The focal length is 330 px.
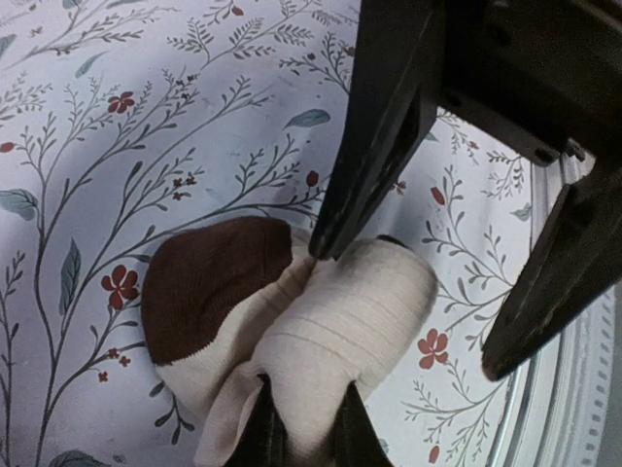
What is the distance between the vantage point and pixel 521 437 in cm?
12.8

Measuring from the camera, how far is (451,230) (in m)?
0.161

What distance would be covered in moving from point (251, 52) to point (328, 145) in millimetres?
73

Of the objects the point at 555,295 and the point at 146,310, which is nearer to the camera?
the point at 555,295

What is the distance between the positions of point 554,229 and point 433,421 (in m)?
0.094

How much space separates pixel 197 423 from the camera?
9.8cm

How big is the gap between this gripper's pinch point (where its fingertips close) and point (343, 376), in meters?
0.023

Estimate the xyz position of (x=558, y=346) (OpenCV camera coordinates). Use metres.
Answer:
(0.156, 0.073, 0.157)

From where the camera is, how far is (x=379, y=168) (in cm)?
8.5

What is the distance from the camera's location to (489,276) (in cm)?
15.8

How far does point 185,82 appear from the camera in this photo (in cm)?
14.7

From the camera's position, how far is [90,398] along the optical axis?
8.9 cm

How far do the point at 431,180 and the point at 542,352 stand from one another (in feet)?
0.403

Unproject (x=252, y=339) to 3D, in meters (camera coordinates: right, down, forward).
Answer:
(-0.018, 0.035, 0.100)

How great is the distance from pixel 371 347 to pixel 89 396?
3.85 inches

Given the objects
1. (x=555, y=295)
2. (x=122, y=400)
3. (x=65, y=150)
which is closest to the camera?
(x=555, y=295)

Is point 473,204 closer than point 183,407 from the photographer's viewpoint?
No

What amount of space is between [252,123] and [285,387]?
0.117 m

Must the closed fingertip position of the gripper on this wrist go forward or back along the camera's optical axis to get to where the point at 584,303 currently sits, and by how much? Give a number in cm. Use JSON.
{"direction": "back", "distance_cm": 3.6}

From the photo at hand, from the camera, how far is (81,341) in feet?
0.312

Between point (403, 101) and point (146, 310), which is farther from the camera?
point (146, 310)

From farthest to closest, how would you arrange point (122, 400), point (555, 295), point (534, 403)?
point (534, 403) → point (122, 400) → point (555, 295)

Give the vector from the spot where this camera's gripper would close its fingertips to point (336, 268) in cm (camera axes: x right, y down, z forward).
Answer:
(0.8, -4.0, 0.4)

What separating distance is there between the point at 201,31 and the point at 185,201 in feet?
0.366

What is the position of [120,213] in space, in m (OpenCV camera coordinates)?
(-0.073, -0.006, 0.116)

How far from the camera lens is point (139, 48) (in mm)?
147

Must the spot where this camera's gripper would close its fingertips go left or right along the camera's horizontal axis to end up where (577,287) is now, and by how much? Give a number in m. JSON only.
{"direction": "right", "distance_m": 0.061}
